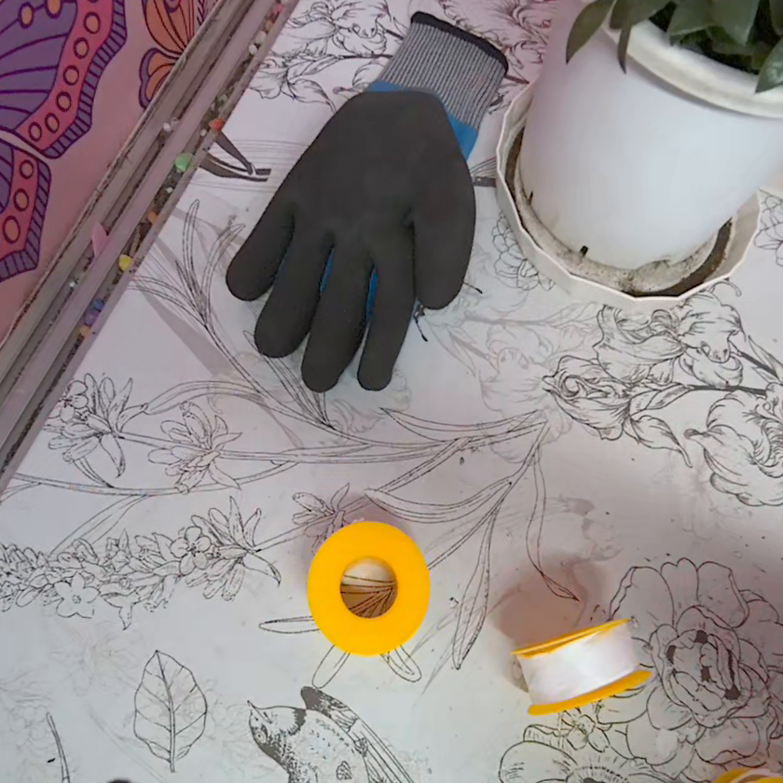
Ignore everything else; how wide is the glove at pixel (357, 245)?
The glove at pixel (357, 245): about 11.1 centimetres.
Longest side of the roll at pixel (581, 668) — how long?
Somewhere around 5.0 centimetres.
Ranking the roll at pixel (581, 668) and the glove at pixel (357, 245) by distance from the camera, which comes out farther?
The more distant is the glove.
